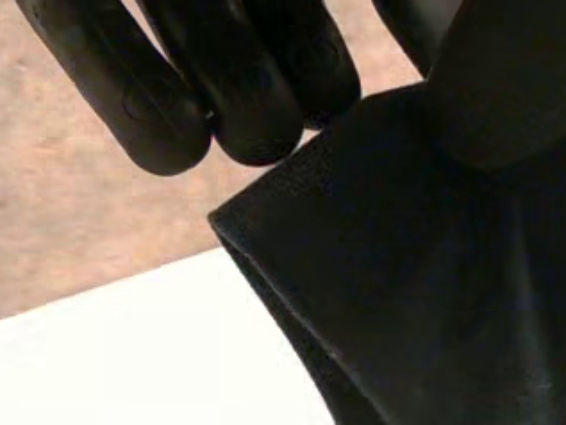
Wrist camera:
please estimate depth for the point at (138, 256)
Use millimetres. 667 millimeters
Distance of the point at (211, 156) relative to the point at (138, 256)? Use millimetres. 115 millimeters
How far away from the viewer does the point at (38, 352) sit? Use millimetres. 565 millimeters
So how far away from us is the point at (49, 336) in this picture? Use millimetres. 587 millimeters
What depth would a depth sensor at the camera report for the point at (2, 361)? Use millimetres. 565 millimeters
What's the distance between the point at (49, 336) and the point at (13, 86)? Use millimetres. 207 millimeters
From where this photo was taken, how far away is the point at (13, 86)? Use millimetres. 590 millimeters
